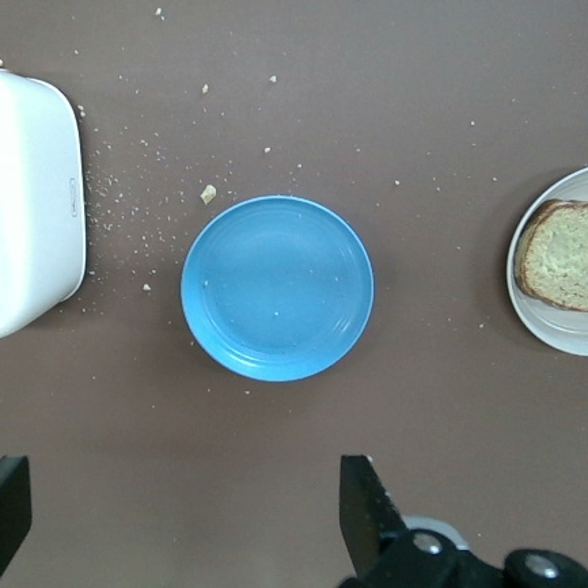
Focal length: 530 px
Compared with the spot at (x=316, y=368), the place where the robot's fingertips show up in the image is lower.
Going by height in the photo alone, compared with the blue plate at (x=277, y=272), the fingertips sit lower.
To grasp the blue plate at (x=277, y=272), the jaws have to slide right.
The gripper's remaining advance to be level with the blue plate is 39.8 cm.
